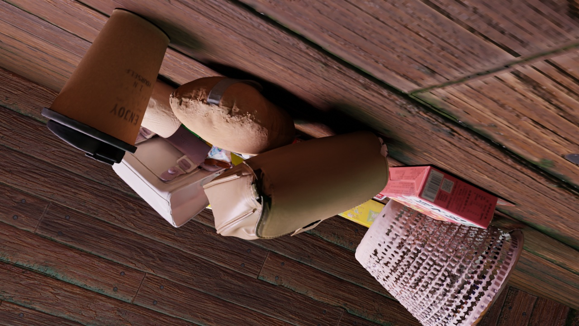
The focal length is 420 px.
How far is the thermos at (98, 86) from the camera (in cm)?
42.2
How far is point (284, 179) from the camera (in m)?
0.43
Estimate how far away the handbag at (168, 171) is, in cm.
74.1
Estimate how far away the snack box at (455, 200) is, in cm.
55.1
